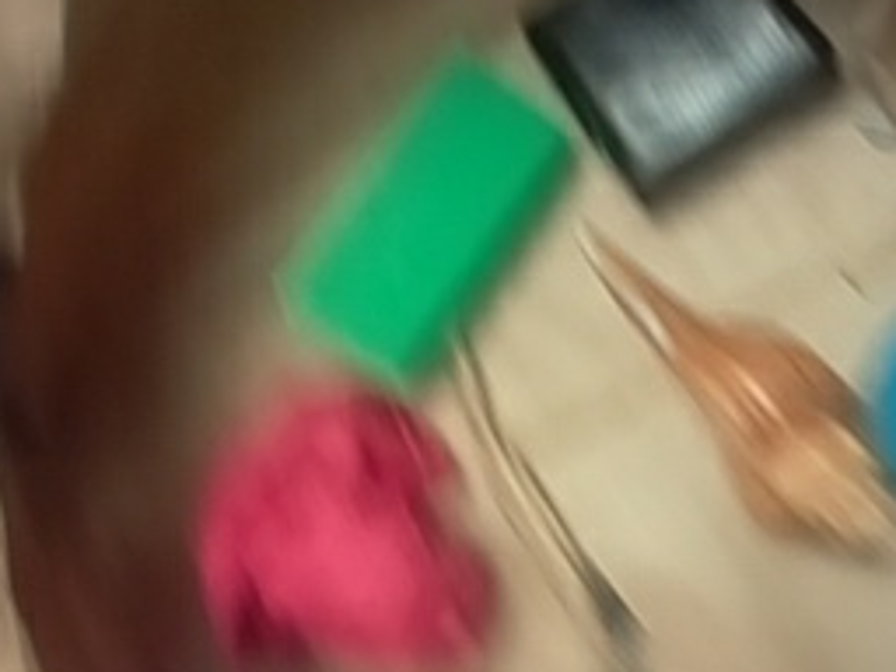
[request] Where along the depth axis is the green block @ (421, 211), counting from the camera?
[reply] Close to 23.2 cm.
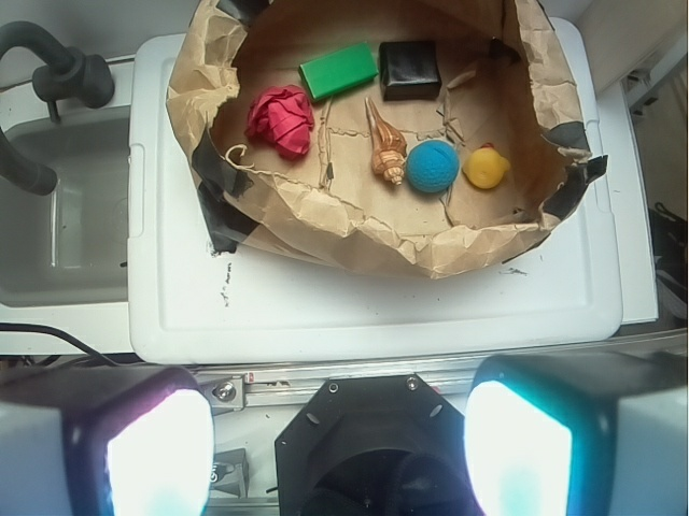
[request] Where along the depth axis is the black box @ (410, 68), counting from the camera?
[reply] Close to 28.3 cm.
